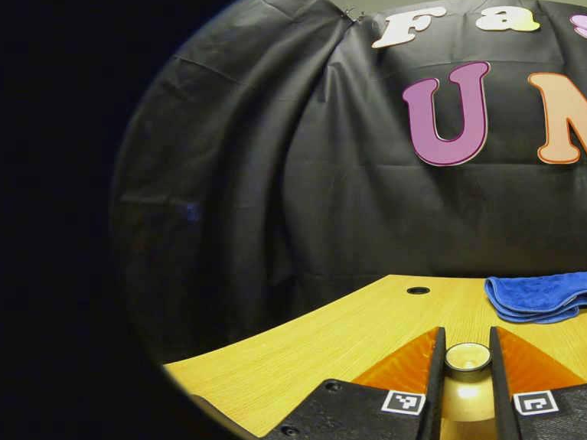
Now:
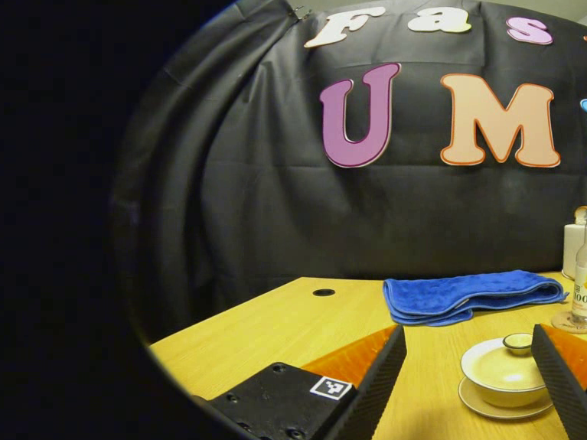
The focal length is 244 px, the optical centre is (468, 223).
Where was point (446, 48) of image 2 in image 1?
[522, 47]
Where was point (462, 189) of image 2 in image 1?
[557, 187]
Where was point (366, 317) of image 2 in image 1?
[472, 315]
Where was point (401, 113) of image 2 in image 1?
[495, 112]
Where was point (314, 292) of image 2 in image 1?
[408, 290]
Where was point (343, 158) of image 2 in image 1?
[436, 156]
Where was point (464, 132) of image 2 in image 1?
[559, 131]
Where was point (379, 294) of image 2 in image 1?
[479, 293]
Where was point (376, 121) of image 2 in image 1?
[471, 119]
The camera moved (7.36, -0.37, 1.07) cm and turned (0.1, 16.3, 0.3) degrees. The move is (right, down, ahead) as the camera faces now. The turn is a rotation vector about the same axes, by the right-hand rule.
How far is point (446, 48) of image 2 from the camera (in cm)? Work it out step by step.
Same point in image 1: (522, 47)
Lens distortion: too large to triangulate
Estimated depth ~ 59.2 cm
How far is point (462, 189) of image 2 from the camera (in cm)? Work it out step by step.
Same point in image 1: (557, 187)
Lens distortion: too large to triangulate
Estimated depth ~ 62.7 cm
